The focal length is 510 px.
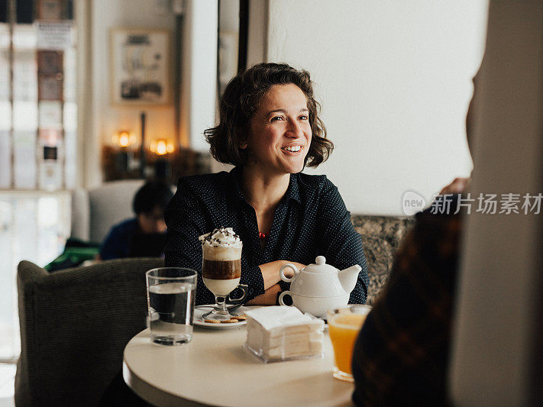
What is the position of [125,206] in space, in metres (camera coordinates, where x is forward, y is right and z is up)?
(3.88, -1.12, -0.02)

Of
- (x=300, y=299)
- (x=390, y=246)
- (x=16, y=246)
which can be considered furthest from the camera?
(x=16, y=246)

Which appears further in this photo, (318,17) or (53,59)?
(53,59)

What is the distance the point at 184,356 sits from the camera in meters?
0.91

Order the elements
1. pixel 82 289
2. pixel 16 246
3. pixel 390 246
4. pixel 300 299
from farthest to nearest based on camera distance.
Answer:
pixel 16 246, pixel 390 246, pixel 82 289, pixel 300 299

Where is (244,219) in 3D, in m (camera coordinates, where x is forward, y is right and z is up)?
(1.56, -0.09, -0.05)

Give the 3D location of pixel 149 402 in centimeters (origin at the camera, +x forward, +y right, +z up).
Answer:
(79, -19, -31)

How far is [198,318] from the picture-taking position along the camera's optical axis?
1126mm

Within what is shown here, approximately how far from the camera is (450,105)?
2062mm

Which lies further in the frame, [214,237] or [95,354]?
[95,354]

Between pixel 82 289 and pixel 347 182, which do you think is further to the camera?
pixel 347 182

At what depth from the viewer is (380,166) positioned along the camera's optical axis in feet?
6.79

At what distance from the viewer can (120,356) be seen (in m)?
1.58

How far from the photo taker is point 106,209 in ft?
12.5

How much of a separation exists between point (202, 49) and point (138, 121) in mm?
1064

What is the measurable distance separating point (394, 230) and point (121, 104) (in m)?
3.60

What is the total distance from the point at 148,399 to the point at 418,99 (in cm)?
167

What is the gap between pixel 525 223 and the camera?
304mm

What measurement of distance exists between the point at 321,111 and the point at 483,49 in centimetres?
172

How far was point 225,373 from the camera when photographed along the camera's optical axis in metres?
0.84

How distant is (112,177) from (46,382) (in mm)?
3581

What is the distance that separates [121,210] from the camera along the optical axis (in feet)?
12.6

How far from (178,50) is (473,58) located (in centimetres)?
344
